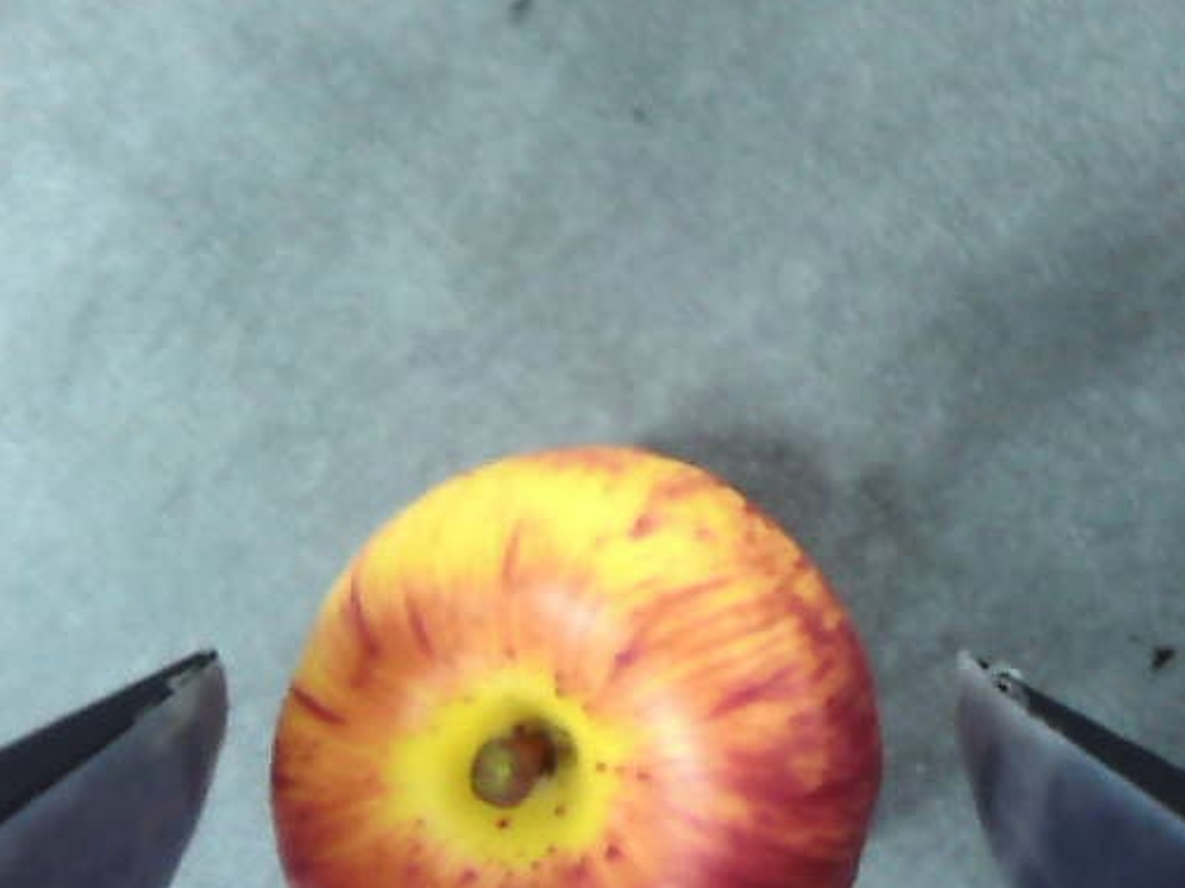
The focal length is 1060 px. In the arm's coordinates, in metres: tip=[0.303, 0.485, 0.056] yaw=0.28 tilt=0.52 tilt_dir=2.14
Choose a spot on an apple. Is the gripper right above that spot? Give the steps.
Apple: pixel (573, 743)
Where the gripper would land: (614, 682)
Error right in the image ≈ 0.000 m
Error up in the image ≈ -0.005 m
Image right, in the arm's axes = (cos(yaw), sin(yaw)) = (cos(0.28), sin(0.28)) = (0.961, 0.276)
Image up, in the arm's axes = (-sin(yaw), cos(yaw)) = (-0.276, 0.961)
Move = error right · image right + error up · image up = 0.000 · (0.961, 0.276) + (-0.005) · (-0.276, 0.961) = (0.001, -0.005) m
New position = tip + move = (0.303, 0.485) + (0.001, -0.005) = (0.304, 0.480) m
Length of the move = √(0.001² + (-0.005)²) = 0.005 m
Lined up (within 0.02 m)? 0.005 < 0.02, so yes
